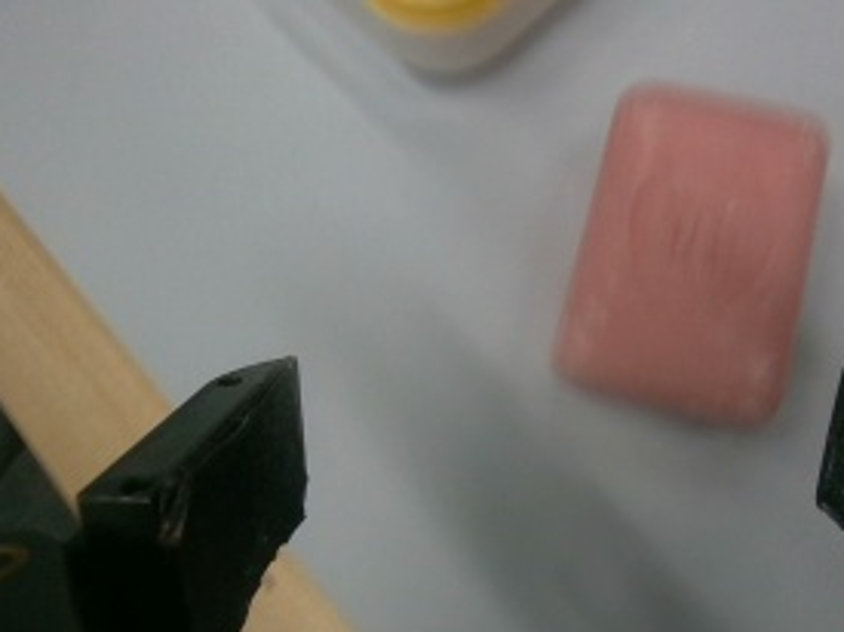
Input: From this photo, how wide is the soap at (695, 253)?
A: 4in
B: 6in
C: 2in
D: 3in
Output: C
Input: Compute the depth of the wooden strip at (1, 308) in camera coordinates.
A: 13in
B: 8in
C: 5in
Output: B
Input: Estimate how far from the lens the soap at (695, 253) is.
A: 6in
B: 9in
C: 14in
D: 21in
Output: A
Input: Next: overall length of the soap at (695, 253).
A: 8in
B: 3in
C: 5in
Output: B
